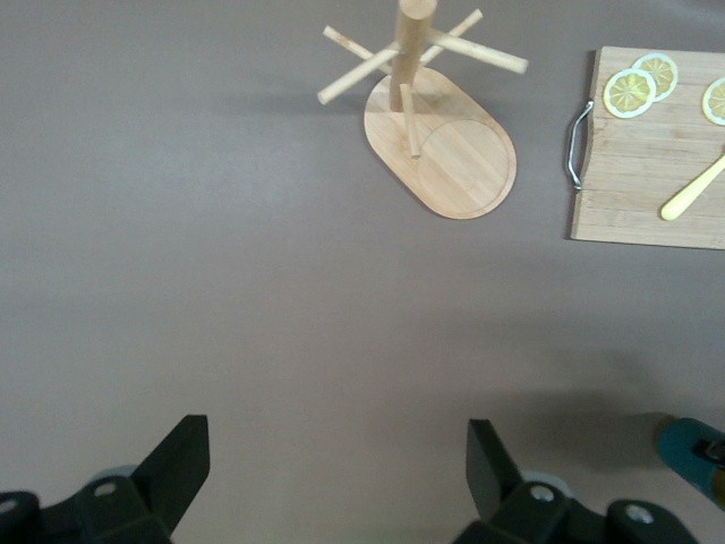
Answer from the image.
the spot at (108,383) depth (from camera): 0.635 m
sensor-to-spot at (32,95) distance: 0.575 m
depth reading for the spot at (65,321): 0.622 m
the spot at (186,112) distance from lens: 0.575 m
